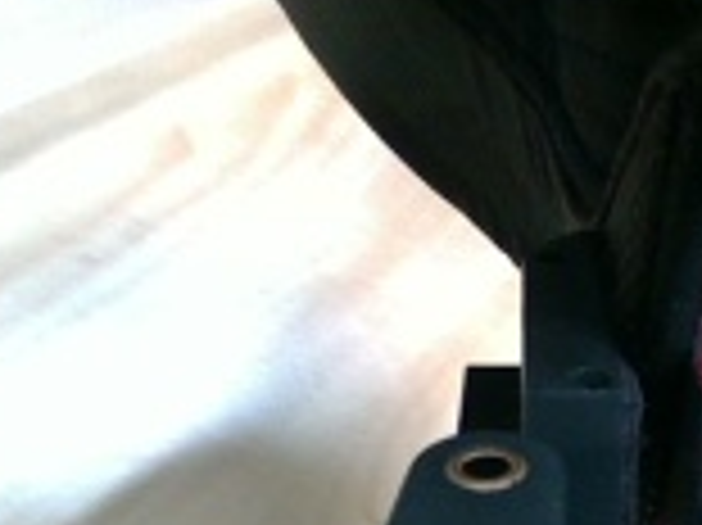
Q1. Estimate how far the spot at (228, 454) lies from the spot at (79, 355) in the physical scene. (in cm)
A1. It comes to 4cm.

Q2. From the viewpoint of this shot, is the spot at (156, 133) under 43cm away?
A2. yes

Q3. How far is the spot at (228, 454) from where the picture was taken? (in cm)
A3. The camera is 25cm from the spot at (228, 454).

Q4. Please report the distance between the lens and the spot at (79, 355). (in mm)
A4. Approximately 256mm.

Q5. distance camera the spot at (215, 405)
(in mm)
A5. Estimated at 255mm.

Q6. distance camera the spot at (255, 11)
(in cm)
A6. 38cm or so.

